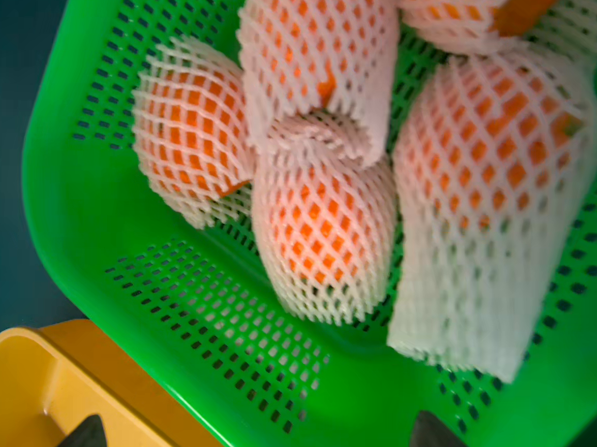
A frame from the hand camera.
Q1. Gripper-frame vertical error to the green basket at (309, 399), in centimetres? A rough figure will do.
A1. 6 down

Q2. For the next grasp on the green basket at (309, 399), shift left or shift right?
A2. right

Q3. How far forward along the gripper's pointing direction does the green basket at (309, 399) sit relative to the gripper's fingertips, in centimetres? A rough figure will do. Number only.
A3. 6

